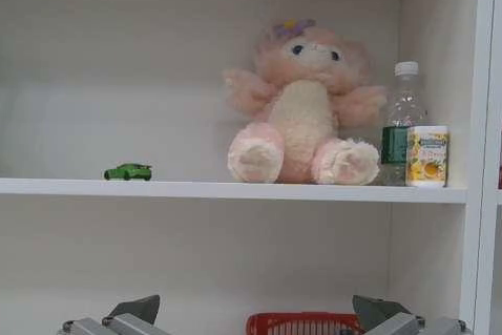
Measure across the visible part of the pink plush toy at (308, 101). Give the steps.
True size ≈ 22.9 cm
Endpoints: (228, 100), (385, 103)
Size in the image = √((385 - 228)² + (103 - 100)²) = 157 px
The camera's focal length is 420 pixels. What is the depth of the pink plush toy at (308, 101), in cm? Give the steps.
Distance from the camera = focal length × true size / size in the image = 420 × 22.9 / 157 = 61.3 cm
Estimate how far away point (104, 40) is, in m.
0.72
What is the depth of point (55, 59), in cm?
72.2
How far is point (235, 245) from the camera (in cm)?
74.3
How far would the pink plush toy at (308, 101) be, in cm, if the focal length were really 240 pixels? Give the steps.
Distance from the camera = focal length × true size / size in the image = 240 × 22.9 / 157 = 35.0 cm
